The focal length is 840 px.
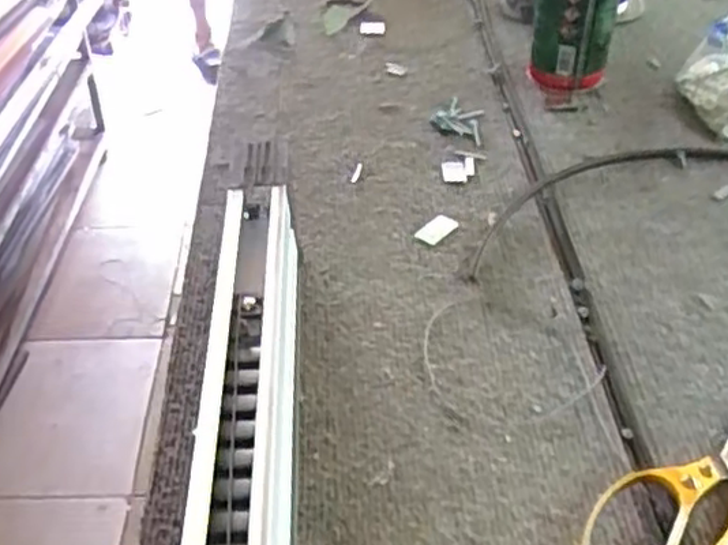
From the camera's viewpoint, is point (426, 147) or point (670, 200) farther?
point (426, 147)

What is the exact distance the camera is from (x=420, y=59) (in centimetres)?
75.5

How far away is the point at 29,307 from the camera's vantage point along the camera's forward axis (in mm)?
1953

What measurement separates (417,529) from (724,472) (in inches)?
6.05

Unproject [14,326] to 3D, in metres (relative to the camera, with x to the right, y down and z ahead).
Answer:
(-0.794, 0.122, 1.850)

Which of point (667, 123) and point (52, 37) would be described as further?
point (52, 37)

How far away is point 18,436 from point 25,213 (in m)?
0.495

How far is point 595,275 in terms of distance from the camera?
54.9 cm

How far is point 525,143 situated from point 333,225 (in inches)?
6.84

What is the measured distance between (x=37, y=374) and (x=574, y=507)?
5.294ft

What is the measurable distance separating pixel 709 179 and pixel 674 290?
0.126 metres

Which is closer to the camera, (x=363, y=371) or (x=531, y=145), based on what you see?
(x=363, y=371)

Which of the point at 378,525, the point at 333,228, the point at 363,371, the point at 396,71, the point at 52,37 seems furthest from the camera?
the point at 52,37

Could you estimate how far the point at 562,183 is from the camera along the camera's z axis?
0.610 metres

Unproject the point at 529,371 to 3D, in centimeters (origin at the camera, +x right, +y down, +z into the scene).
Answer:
(9.4, 5.5, 49.3)

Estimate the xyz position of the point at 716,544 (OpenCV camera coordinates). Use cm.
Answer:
(16.0, 12.3, 40.8)

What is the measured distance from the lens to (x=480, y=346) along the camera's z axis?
1.672 feet

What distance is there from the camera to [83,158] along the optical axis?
7.143 ft

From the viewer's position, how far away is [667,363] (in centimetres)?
49.5

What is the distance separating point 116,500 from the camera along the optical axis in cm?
155.6

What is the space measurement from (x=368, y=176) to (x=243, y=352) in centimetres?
25.7

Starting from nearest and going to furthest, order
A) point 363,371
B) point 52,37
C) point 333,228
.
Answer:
point 363,371
point 333,228
point 52,37

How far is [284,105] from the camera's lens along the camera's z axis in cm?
72.0
